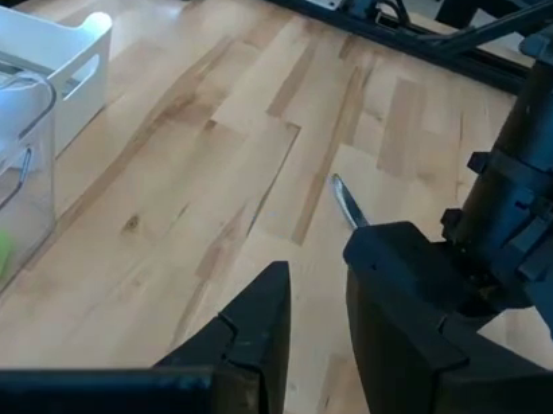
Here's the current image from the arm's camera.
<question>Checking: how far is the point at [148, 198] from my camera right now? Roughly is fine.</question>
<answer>In camera coordinates, the point at [148, 198] has a depth of 353mm.</answer>
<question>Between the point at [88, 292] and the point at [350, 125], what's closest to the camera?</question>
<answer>Looking at the point at [88, 292] and the point at [350, 125], the camera sits closer to the point at [88, 292].</answer>
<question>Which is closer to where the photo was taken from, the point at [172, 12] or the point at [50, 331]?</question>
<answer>Of the point at [172, 12] and the point at [50, 331], the shallower in depth is the point at [50, 331].</answer>
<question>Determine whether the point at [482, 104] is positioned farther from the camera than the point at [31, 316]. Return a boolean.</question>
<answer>true</answer>
